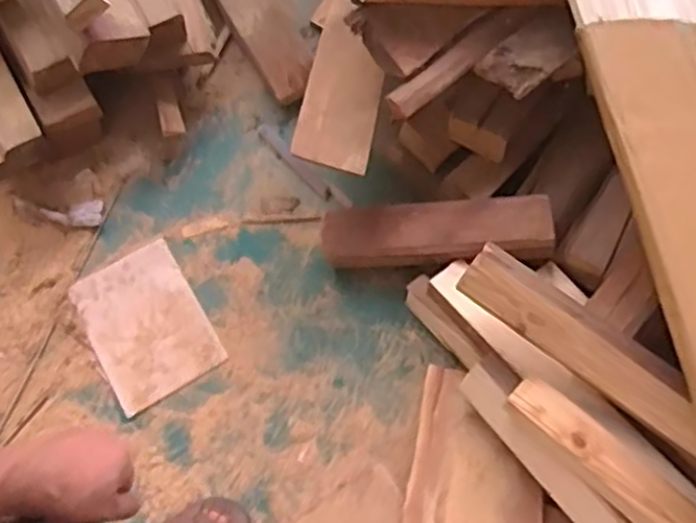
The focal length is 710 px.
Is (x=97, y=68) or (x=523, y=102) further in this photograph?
(x=523, y=102)

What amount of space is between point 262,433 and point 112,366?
12.43 inches

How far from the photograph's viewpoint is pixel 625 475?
1188mm

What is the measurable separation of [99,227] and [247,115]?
40.7cm

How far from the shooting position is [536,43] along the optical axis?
1.258 meters

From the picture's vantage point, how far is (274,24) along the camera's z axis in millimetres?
1585

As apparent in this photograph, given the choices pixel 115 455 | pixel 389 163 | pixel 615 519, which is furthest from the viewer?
pixel 389 163

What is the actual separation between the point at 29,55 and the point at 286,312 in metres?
0.722

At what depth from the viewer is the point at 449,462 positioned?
1.349 meters

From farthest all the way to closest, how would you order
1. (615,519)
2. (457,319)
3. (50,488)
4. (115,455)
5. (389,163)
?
(389,163)
(457,319)
(615,519)
(115,455)
(50,488)

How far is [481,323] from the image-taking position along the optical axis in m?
1.332

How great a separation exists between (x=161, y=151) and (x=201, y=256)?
0.838 feet

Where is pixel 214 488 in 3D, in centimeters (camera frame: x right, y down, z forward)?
(-25.5, 41.2, 138.4)

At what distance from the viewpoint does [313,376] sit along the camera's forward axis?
144.5 centimetres

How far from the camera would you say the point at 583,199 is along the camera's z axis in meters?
1.491

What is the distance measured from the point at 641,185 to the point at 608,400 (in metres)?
0.389

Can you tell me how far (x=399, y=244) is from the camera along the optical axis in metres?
1.418

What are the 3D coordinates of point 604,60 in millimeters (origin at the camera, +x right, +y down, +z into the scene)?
(380, -306, 1082)

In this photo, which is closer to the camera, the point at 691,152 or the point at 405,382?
the point at 691,152

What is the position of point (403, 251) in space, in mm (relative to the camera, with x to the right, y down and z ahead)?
(101, -27, 1413)

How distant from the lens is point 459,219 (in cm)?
140.5

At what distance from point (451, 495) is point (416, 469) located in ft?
0.229

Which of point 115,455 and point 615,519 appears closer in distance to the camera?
point 115,455
